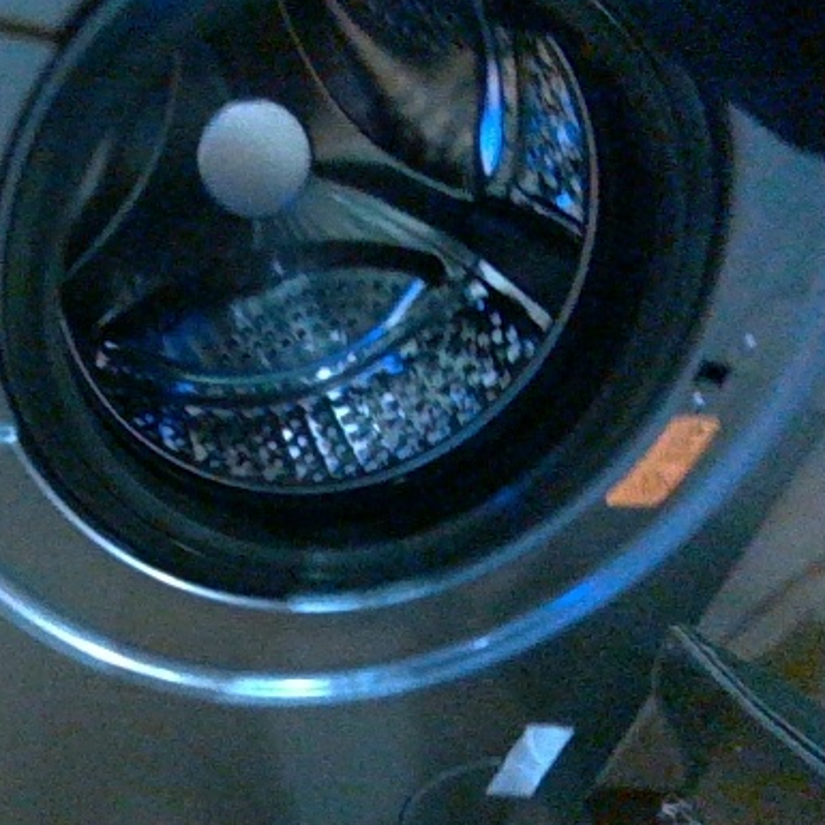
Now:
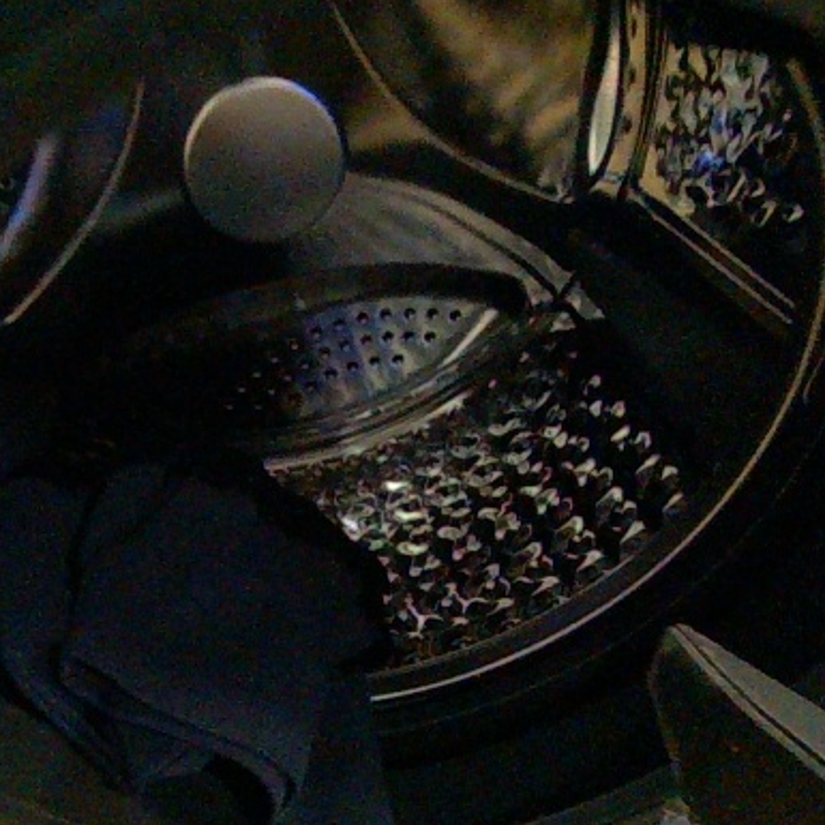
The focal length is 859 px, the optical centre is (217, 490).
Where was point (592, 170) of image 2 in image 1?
[487, 175]
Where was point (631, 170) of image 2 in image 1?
[513, 175]
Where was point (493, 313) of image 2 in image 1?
[421, 285]
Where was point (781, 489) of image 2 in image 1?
[578, 317]
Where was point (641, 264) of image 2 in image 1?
[522, 236]
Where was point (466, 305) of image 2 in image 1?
[401, 278]
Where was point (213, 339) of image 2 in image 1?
[213, 299]
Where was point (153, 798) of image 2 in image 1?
[201, 514]
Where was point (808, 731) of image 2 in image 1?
on the gripper
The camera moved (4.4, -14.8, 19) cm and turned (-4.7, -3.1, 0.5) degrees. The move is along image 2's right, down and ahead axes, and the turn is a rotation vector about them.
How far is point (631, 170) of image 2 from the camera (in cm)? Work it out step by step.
Match in image 1: (513, 175)
Lens distortion: small
With the camera's turn undone = (513, 175) rotated by (4.7, 3.1, -0.5) degrees = (574, 82)
Parallax in y = 82 - 170 = -88 px
Pixels from centre = 82 - 490 = -408 px
Depth = (focal length * move down - pixels from centre * move ahead) / parallax = (859 * (-14.8) - (-408) * 19) / (-88) = (-12713.2 - (-7752)) / (-88) = -4961.2 / (-88) = 56.4 cm
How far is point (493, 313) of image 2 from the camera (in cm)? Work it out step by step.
Match in image 1: (421, 285)
Lens distortion: small
With the camera's turn undone = (421, 285) rotated by (4.7, 3.1, -0.5) degrees = (474, 203)
Parallax in y = 203 - 313 = -110 px
Pixels from centre = 203 - 490 = -287 px
Depth = (focal length * move down - pixels from centre * move ahead) / parallax = (859 * (-14.8) - (-287) * 19) / (-110) = (-12713.2 - (-5453)) / (-110) = -7260.2 / (-110) = 66.0 cm
